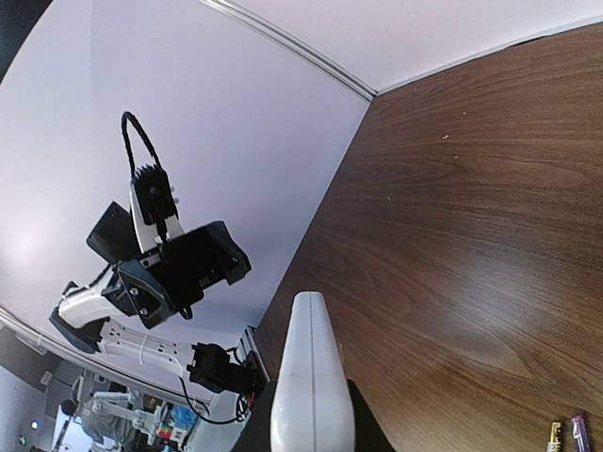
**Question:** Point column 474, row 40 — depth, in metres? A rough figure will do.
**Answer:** approx. 0.45 m

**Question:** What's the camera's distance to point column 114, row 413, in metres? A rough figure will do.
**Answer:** approx. 1.09 m

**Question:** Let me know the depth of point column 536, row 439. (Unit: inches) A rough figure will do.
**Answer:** approx. 6 in

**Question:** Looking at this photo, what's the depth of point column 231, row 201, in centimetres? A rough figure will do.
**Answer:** approx. 77 cm

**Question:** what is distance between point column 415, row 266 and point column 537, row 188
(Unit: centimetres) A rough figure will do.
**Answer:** approx. 18 cm

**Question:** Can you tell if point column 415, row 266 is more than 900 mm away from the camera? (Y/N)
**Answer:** N

